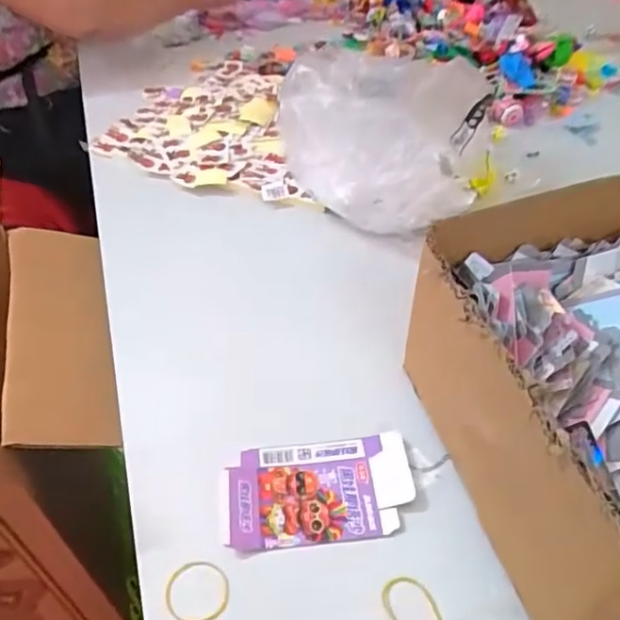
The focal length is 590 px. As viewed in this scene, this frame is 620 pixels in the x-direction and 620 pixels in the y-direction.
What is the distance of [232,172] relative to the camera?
2.522 feet

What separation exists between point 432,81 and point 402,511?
0.488 m

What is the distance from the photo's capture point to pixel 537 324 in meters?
0.434

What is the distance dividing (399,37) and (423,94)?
0.431 meters

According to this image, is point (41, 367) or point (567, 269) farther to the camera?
point (41, 367)

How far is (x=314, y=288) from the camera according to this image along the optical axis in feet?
2.538

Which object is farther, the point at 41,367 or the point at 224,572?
the point at 41,367

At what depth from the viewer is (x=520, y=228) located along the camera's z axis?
0.477 m

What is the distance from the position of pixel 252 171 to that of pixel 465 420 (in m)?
0.458

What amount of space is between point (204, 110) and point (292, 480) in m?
0.595

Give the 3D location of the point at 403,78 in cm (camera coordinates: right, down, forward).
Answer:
(12.0, -29.5, 75.3)

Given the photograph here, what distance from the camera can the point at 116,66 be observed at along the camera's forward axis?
1064mm

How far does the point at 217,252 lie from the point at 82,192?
1.334 feet

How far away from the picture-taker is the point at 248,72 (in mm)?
987

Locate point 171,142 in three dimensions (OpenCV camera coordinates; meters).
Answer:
(-0.190, -0.230, 0.813)

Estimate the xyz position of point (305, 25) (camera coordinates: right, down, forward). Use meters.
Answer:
(-0.008, -0.539, 1.120)

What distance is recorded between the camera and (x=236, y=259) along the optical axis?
0.783 metres

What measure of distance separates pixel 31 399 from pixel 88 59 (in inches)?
24.64

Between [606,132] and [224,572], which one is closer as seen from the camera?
[224,572]

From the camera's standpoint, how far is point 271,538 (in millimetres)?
437

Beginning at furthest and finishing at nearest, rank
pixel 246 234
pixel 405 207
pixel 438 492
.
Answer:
pixel 246 234
pixel 405 207
pixel 438 492

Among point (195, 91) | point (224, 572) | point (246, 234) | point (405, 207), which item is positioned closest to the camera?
point (224, 572)

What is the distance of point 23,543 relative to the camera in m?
0.611
